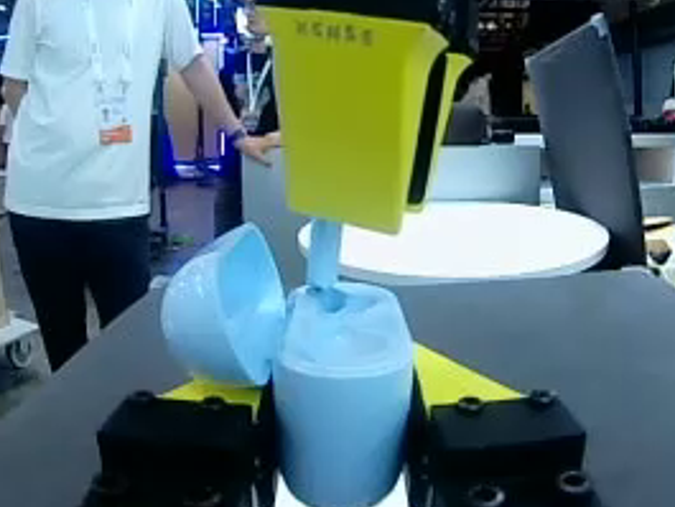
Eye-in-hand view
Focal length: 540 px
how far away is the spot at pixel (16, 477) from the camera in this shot 27.8 cm
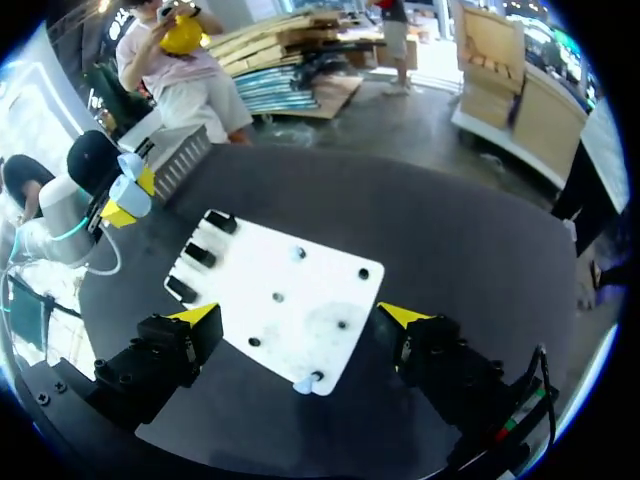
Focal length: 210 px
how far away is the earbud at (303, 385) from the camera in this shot 15.6 cm
